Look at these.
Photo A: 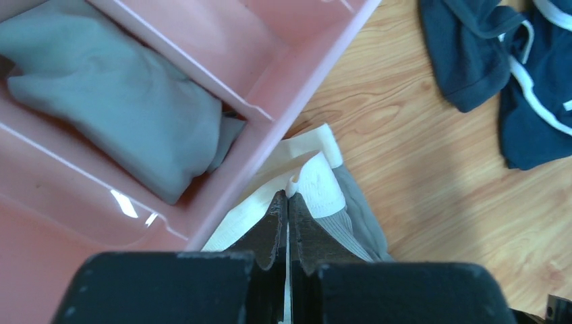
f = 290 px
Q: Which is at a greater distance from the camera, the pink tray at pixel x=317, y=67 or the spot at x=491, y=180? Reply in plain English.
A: Looks like the spot at x=491, y=180.
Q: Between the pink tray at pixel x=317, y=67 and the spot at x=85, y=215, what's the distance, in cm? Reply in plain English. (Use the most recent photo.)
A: Roughly 15.9 centimeters.
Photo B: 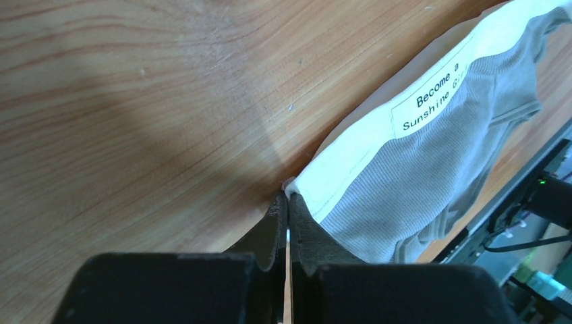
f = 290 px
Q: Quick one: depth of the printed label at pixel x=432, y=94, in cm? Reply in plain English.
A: 16.5 centimeters from the camera.
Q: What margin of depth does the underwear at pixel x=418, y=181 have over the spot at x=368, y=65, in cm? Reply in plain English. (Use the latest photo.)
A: Just about 3.8 centimeters.
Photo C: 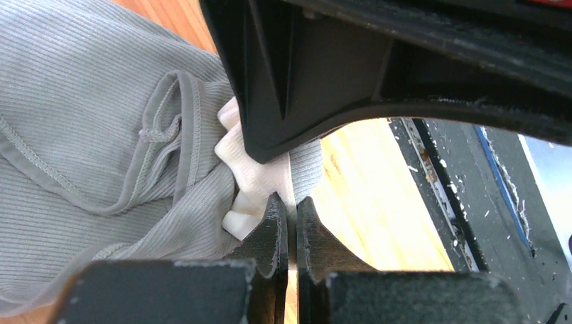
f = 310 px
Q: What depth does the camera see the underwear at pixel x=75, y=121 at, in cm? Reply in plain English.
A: 13.7 centimeters from the camera.
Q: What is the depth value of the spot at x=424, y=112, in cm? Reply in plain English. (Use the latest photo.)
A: Maybe 6.2 centimeters.
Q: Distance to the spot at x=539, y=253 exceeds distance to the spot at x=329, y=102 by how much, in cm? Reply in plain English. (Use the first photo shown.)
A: Around 9.9 centimeters deeper.
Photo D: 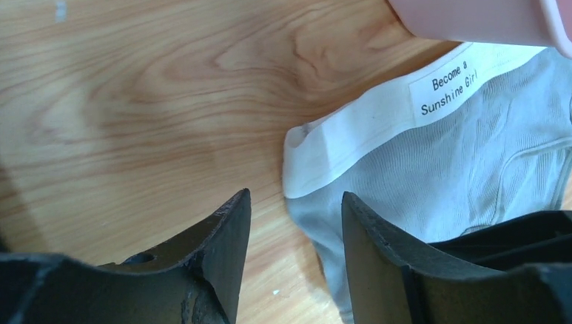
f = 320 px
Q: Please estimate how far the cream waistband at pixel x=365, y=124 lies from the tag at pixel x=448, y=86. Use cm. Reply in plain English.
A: roughly 6.4 centimeters
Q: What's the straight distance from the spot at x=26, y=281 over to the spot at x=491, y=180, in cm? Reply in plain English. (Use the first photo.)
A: Somewhere around 36.3 centimeters.
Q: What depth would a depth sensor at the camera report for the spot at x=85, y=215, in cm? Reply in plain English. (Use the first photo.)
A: That's 17.1 centimeters.
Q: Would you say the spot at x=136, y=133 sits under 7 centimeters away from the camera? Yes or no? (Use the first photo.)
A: no
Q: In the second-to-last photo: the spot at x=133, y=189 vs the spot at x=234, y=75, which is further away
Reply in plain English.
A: The spot at x=133, y=189 is farther.
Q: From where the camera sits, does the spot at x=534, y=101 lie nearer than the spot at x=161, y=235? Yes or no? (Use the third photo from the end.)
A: no
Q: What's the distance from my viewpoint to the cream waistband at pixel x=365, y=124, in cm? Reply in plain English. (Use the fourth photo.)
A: Maybe 18.1 centimeters.
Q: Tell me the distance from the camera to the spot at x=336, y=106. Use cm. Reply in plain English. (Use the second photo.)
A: 14.6 centimeters from the camera.
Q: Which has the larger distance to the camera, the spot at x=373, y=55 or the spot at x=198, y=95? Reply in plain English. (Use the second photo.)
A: The spot at x=373, y=55 sits farther back.
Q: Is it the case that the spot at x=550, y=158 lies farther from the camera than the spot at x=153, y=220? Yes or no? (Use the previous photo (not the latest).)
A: yes
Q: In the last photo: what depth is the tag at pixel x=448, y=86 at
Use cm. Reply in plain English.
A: 19.6 centimeters or so.
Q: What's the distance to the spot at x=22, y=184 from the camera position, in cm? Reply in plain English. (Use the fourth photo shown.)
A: Close to 12.8 centimeters.
